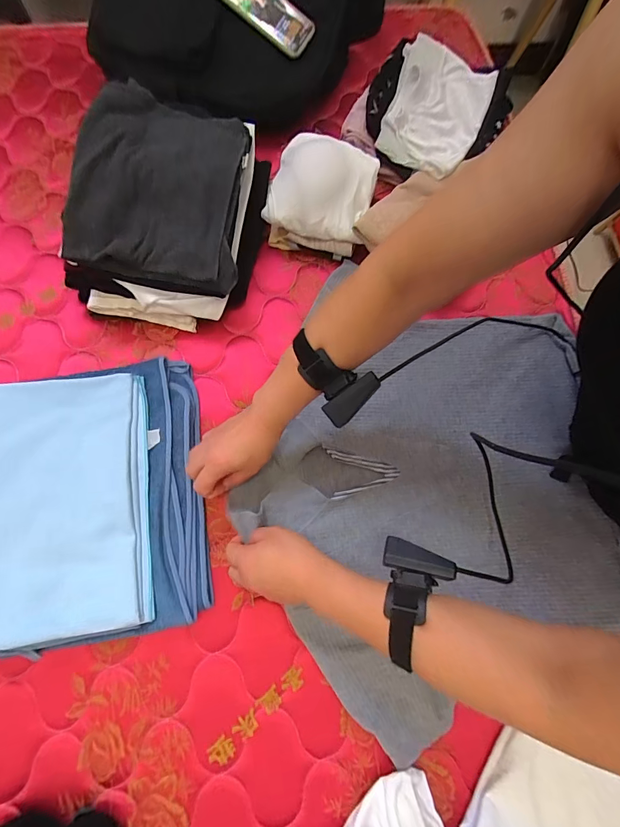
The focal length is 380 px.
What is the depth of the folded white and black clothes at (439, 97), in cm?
67.2
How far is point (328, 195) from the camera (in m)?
0.58
